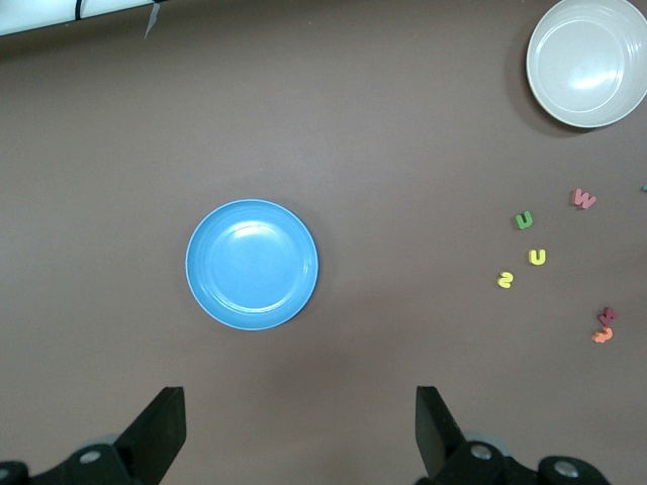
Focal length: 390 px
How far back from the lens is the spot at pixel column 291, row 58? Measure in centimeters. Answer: 59.3 centimeters
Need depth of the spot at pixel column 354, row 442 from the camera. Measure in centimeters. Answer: 63.5 centimeters
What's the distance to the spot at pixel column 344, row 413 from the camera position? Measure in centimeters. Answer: 63.1 centimeters
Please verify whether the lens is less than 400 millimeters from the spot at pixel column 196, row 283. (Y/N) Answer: N
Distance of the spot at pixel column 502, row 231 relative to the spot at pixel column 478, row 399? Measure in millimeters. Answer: 276 millimeters
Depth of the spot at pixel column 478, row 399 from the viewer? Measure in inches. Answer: 25.1 inches
